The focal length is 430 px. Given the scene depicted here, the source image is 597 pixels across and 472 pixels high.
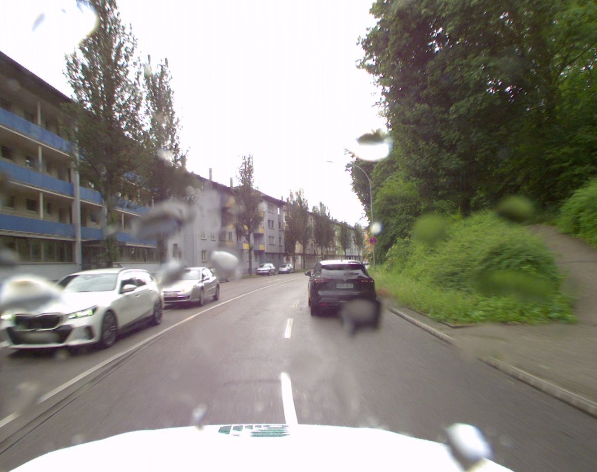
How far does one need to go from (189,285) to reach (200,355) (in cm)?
817

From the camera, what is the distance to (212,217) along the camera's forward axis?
178 ft

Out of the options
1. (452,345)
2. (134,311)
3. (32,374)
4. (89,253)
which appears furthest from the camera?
(89,253)

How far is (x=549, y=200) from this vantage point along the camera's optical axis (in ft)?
90.6

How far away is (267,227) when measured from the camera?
71316mm

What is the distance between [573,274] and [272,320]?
8774 mm

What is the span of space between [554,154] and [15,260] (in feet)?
99.2

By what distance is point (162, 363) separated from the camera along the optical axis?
258 inches

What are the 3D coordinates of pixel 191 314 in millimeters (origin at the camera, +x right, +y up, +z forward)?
(-3349, -2377, 12702)

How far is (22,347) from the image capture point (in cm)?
674

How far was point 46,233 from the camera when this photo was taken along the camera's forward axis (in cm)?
2321

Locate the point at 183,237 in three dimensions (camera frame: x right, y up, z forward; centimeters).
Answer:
(-1378, -23, 4898)

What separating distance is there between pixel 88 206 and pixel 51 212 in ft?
10.6

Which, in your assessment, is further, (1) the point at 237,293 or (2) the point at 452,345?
(1) the point at 237,293

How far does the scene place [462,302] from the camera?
10.6 m

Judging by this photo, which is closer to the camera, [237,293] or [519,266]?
[519,266]

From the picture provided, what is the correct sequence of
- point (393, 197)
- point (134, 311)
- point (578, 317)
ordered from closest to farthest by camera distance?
point (134, 311) < point (578, 317) < point (393, 197)

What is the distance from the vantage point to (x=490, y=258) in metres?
11.4

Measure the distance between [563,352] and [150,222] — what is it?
129 feet

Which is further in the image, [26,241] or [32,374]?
[26,241]

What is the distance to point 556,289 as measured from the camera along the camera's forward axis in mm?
10645

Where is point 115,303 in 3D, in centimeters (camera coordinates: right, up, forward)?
(-370, -133, 815)

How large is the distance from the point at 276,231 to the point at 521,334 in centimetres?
6777
